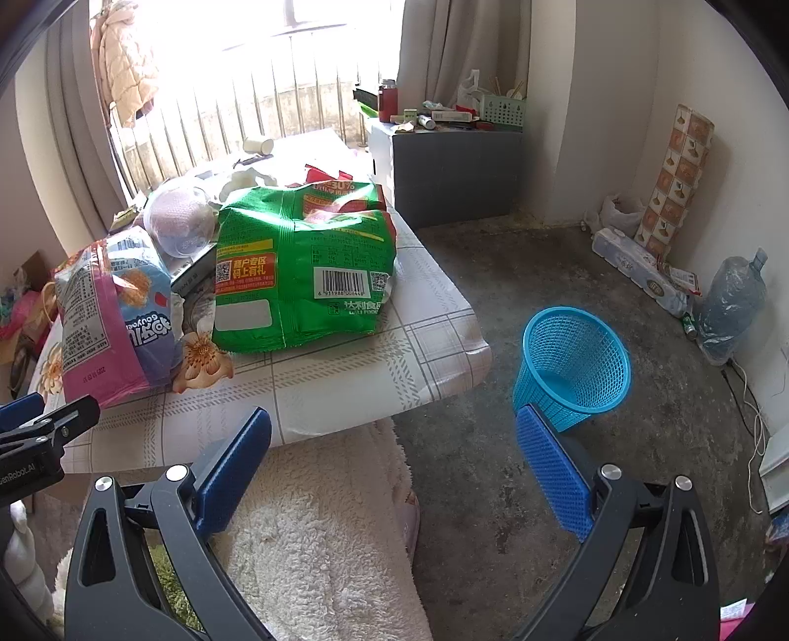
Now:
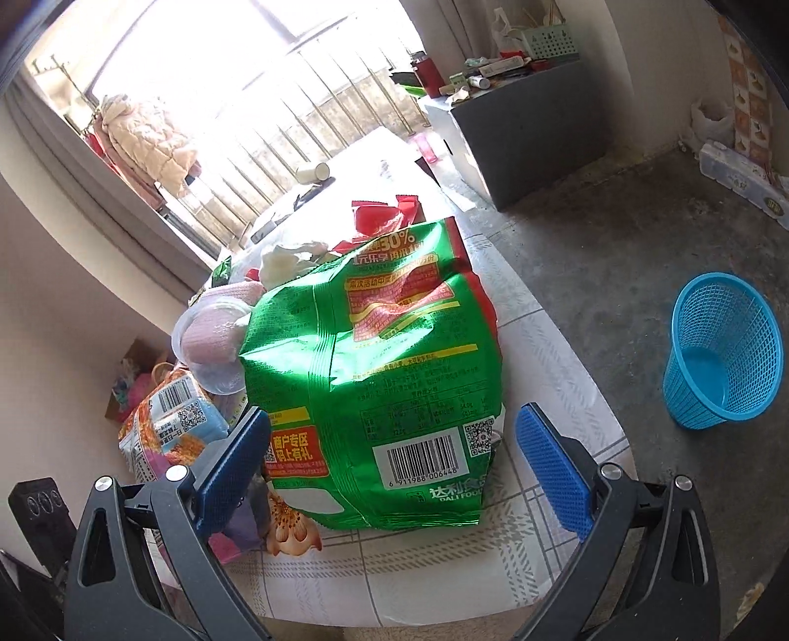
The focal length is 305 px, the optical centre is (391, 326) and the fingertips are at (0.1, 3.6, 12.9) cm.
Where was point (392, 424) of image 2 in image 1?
[329, 256]
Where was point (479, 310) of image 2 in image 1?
[387, 228]
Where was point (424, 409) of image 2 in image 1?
[349, 255]
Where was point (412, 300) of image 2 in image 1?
[346, 212]
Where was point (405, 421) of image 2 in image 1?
[337, 257]
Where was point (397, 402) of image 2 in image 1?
[334, 246]
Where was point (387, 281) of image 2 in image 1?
[330, 204]
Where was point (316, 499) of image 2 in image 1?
[253, 312]
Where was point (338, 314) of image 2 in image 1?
[296, 208]
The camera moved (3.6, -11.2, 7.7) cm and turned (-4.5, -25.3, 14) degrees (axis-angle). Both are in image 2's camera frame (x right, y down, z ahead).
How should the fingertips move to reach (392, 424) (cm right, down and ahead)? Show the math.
Same point in image 1: (329, 256)
Lens distortion: small
Corrected for the turn = (329, 256) rotated by (4.5, 25.3, -14) degrees = (446, 231)
Shift in y = 231 − 424 = -193 px
Pixels from centre = 231 − 326 = -95 px
Depth = (focal length × move down − pixels from centre × move ahead) / shift = (305 × (-11.2) − (-95) × 7.7) / (-193) = (-3416 − (-731.5)) / (-193) = -2684.5 / (-193) = 13.9 cm
Right of the camera ≈ 0.0 cm
Down from the camera ≈ 4.7 cm
Offset = (right, down, depth) − fingertips = (0.0, 4.7, 13.9) − (0.1, 3.6, 12.9) = (-0.1, 1.1, 1.0) cm
Between the fingers? maybe
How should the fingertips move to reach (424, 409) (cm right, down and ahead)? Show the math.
Same point in image 1: (349, 255)
Lens distortion: small
Corrected for the turn = (349, 255) rotated by (4.5, 25.3, -14) degrees = (466, 223)
Shift in y = 223 − 409 = -186 px
Pixels from centre = 223 − 326 = -103 px
Depth = (focal length × move down − pixels from centre × move ahead) / shift = (305 × (-11.2) − (-103) × 7.7) / (-186) = (-3416 − (-793.1)) / (-186) = -2622.9 / (-186) = 14.1 cm
Right of the camera ≈ 1.6 cm
Down from the camera ≈ 4.0 cm
Offset = (right, down, depth) − fingertips = (1.6, 4.0, 14.1) − (0.1, 3.6, 12.9) = (1.5, 0.4, 1.2) cm
Between the fingers? maybe
